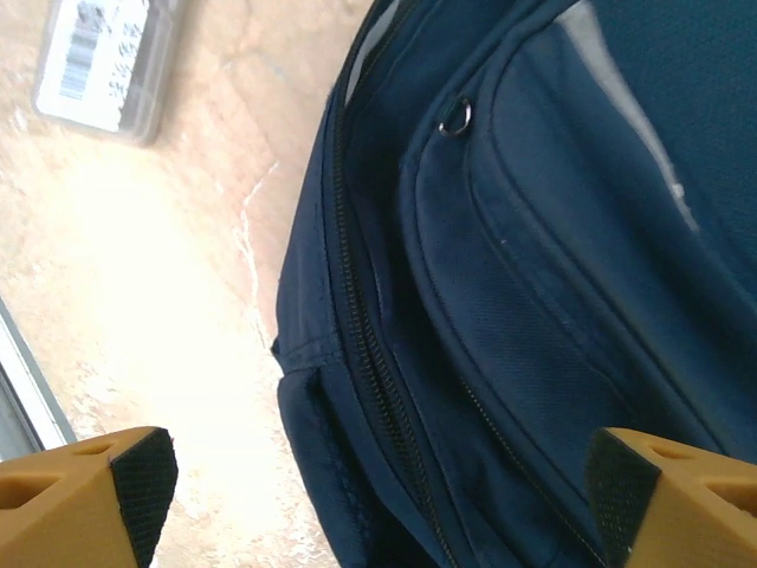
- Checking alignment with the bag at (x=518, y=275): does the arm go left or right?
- right
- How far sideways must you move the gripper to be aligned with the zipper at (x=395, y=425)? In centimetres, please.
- right 0.4 centimeters
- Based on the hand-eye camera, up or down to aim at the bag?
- up
